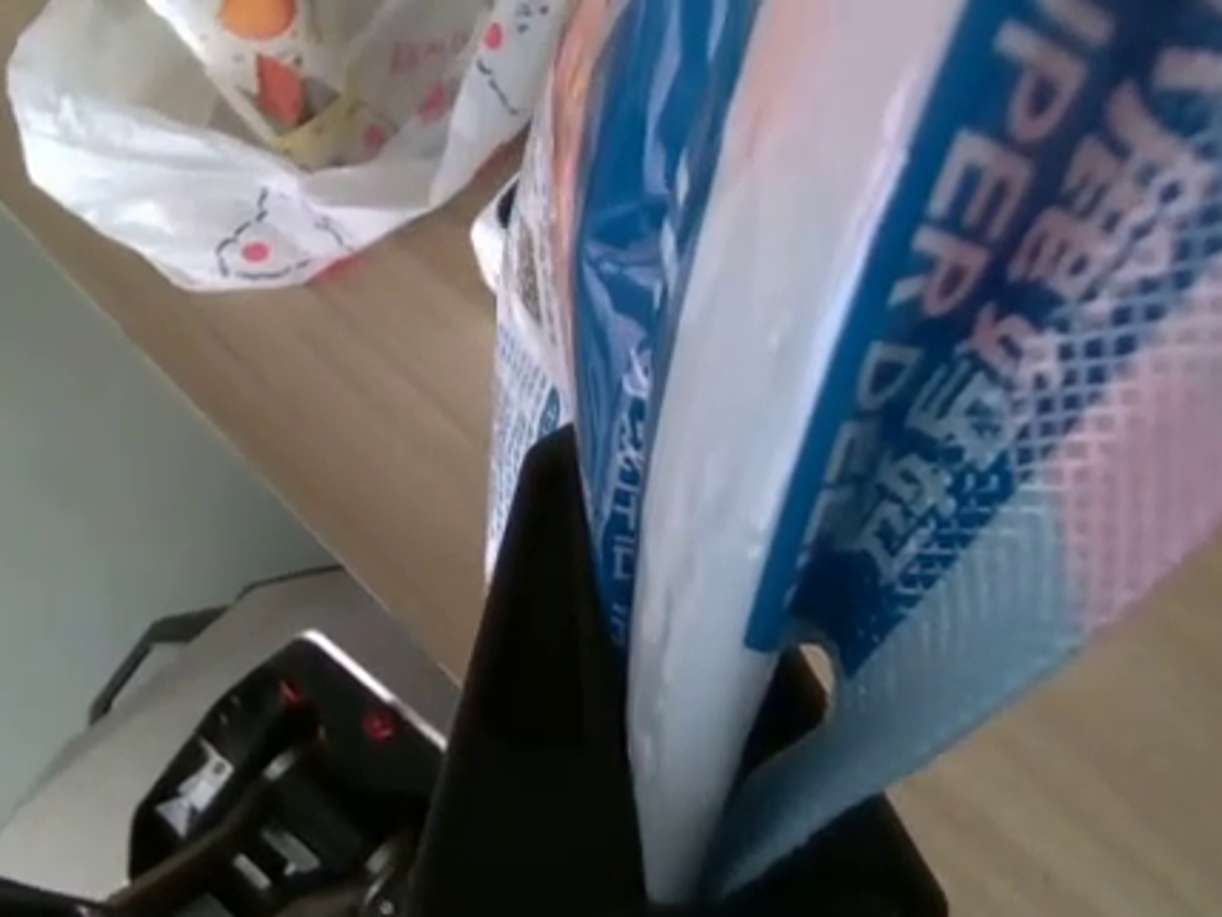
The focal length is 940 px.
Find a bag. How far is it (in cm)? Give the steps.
Pixel: (218, 141)
Edge pixels: (24, 145), (501, 145)
Size in the image = 501 − 24 = 477 px
True size ≈ 22.0 cm
Distance from the camera = focal length × true size / size in the image = 940 × 22.0 / 477 = 43.4 cm
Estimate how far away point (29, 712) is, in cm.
133.5
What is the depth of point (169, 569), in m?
1.339
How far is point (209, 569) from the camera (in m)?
1.327
